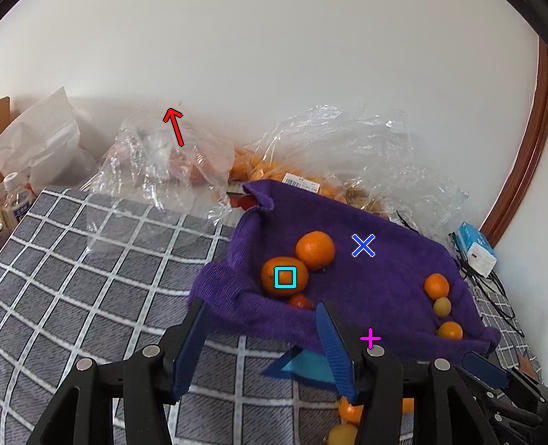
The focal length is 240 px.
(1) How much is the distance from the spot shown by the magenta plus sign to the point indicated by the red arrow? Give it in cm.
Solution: Around 47.0 centimeters, point to point.
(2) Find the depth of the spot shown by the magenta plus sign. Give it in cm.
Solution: I'd estimate 16.7 centimeters.
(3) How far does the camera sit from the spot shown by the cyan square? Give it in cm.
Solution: Roughly 19.2 centimeters.
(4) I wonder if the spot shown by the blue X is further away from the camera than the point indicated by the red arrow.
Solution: nope
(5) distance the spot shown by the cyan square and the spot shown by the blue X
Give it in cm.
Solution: 17.8 centimeters
